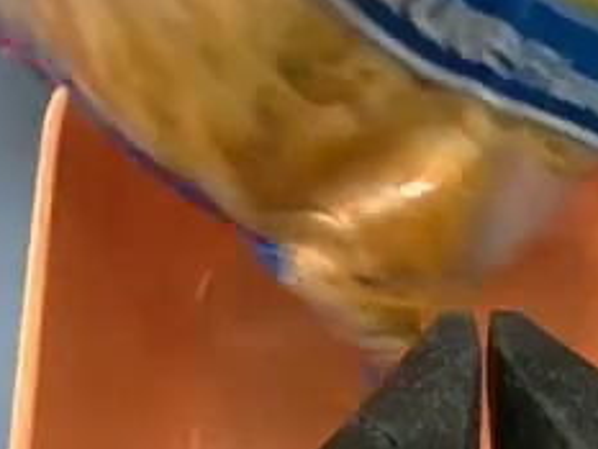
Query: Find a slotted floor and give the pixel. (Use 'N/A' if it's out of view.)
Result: N/A
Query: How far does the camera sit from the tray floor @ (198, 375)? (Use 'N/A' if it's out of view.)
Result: 0.204 meters
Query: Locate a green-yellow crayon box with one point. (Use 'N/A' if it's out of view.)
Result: N/A
